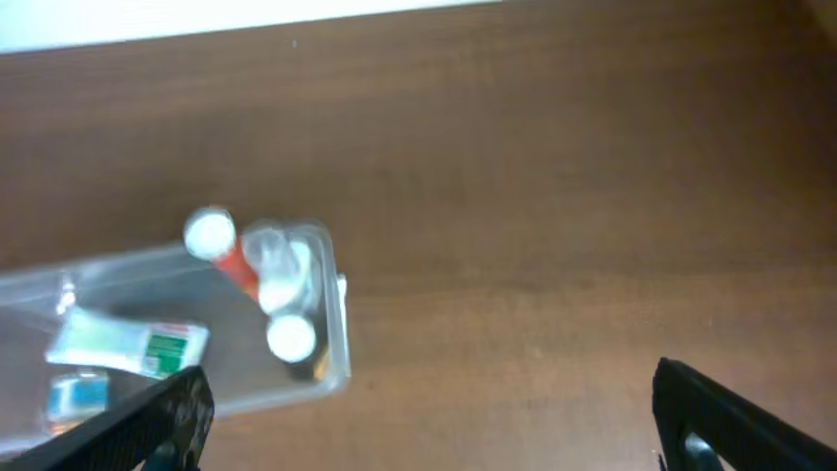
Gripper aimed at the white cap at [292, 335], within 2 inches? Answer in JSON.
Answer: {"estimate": false}
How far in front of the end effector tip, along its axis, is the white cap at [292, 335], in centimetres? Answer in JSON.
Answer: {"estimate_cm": 16.3}
